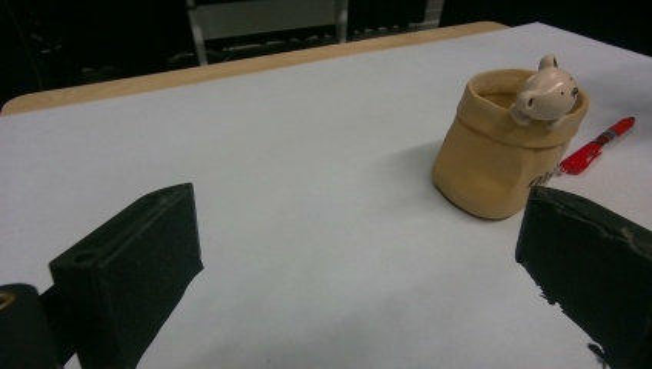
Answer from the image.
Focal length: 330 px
From the camera's viewpoint, is the pen at (597, 145) closer in than pixel (517, 343)? nope
Find the distance between the cup at (498, 145) and pixel (517, 343). [inches] 4.3in
Pixel (245, 320) and the pen at (597, 145): distance (inches)? 12.6in
Estimate depth: the cup at (498, 145). [inches] 7.8in
